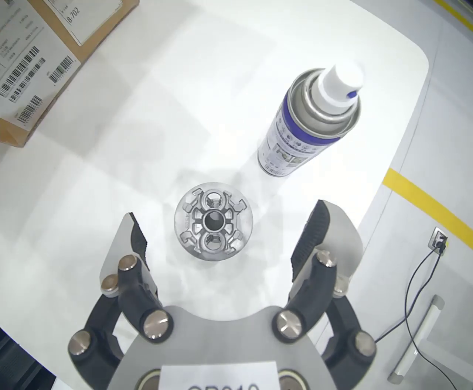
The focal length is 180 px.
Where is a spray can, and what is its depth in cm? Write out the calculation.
Pixel: (309, 123)
Endpoints: (289, 88), (331, 145)
Size in pixels = √((331 - 289)² + (145 - 88)²) = 71 px
Physical size ≈ 4.2 cm
Distance = focal length × physical size / size in pixels = 180 × 4.2 / 71 = 10.6 cm
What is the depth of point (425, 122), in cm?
85.4
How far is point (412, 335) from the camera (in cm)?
75.3
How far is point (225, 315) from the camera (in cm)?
17.5
